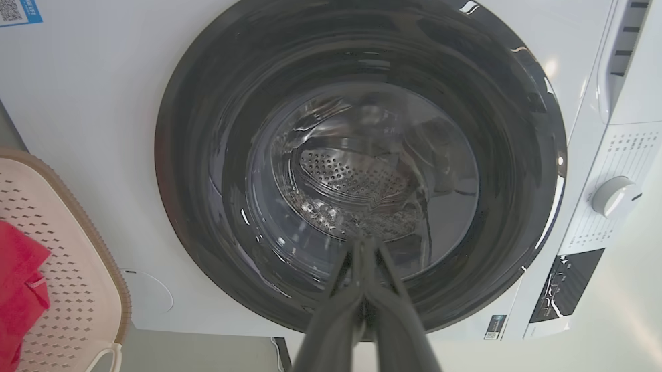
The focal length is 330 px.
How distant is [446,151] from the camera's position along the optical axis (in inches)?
14.62

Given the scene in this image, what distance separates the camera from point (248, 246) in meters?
0.426

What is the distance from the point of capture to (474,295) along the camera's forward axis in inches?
16.55

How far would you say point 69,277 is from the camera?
408 millimetres

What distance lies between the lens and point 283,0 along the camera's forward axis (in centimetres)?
28.5

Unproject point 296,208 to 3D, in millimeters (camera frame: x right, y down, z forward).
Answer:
(-46, 32, 454)

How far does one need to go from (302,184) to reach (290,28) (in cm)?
20.1

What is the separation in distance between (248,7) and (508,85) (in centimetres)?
24.2

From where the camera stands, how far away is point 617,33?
289 mm

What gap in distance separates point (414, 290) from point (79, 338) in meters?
0.428

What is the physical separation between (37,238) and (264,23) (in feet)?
1.122

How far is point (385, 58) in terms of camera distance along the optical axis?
0.308m

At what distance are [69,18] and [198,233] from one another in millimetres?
252

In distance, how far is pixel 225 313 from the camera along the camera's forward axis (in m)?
0.538

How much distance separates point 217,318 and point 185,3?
1.491ft

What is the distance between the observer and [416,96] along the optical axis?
336 millimetres

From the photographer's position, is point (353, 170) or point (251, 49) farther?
point (353, 170)

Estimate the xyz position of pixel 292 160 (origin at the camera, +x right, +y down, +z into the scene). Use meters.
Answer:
(-0.048, -0.031, 0.417)

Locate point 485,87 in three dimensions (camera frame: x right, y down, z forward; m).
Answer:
(0.147, -0.094, 0.299)
